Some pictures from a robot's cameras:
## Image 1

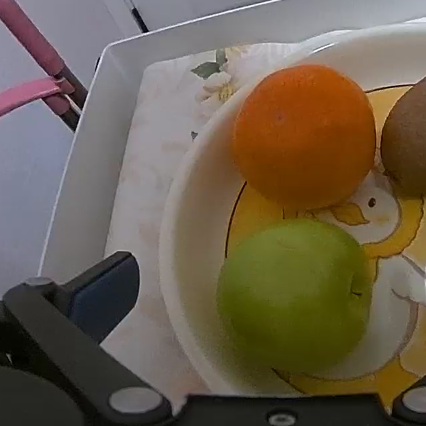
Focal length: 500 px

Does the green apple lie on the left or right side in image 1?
right

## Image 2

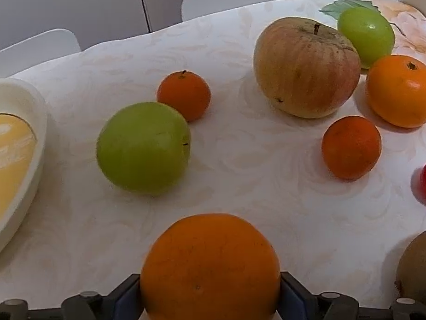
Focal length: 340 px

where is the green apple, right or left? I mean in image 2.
left

